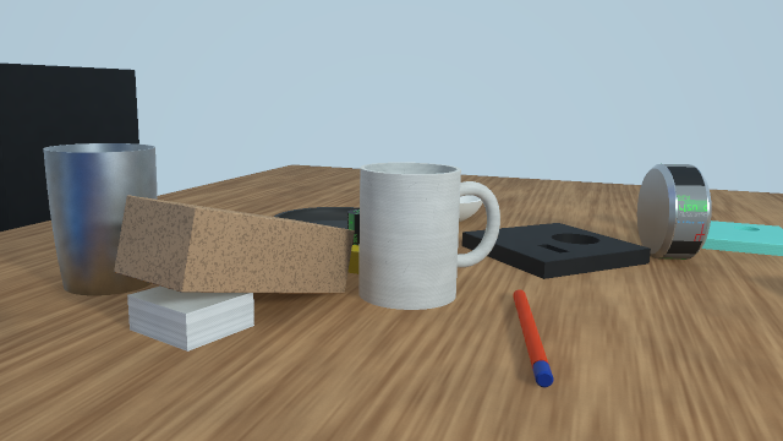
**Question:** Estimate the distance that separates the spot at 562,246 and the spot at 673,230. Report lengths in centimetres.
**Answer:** 9.2

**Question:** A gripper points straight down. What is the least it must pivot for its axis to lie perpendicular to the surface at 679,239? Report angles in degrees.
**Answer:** 66

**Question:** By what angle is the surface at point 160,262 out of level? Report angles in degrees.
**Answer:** 75

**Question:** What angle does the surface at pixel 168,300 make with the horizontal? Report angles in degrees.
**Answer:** 1

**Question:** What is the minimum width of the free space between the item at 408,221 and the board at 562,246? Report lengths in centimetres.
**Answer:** 5.3

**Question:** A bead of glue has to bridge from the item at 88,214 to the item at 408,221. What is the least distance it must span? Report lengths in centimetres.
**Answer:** 15.0

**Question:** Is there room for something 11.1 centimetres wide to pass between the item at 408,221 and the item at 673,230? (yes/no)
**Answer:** yes

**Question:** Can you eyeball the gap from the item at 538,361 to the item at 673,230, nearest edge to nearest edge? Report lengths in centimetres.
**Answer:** 16.7

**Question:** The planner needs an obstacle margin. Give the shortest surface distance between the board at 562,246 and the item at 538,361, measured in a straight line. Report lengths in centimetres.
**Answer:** 5.3

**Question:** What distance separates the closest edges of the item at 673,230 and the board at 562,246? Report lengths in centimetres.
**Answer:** 0.7

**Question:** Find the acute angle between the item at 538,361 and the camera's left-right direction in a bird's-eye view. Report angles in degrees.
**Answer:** 84

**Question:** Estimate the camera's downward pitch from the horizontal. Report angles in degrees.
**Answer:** 11

